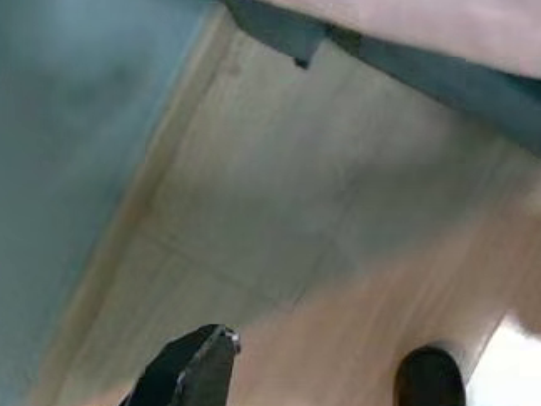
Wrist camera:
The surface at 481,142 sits 647 millimetres from the camera.
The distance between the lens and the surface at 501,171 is 642 millimetres.
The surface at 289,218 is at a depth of 678 millimetres.
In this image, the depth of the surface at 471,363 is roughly 636 millimetres.
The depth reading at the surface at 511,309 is 632 millimetres.
